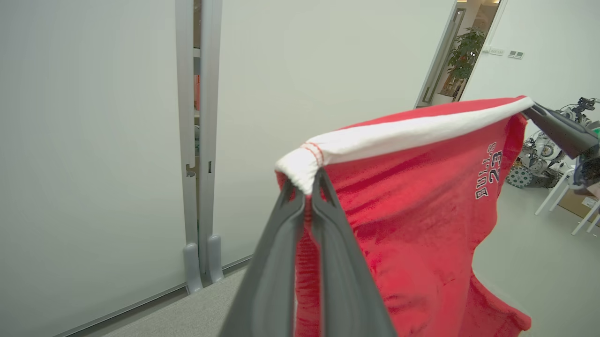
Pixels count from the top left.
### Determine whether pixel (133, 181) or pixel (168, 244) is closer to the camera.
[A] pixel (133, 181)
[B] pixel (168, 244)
A

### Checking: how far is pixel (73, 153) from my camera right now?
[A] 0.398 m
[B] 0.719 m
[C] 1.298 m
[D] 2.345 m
A

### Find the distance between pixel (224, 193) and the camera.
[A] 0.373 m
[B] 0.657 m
B

